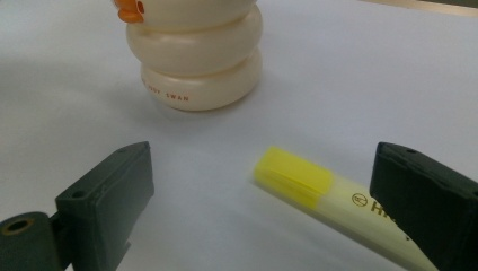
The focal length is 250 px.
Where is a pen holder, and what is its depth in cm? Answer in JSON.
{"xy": [193, 36], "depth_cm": 15.0}
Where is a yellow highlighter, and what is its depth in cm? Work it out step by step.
Location: (329, 197)
Edges: (338, 231), (362, 187)
Size in pixels = sqrt((362 - 338)**2 + (231 - 187)**2) = 50 px
True size ~ 2.6 cm
Depth = focal length * true size / size in pixels = 250 * 2.6 / 50 = 13.0 cm
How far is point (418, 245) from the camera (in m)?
0.072
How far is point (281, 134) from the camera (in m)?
0.176
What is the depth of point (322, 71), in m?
0.227
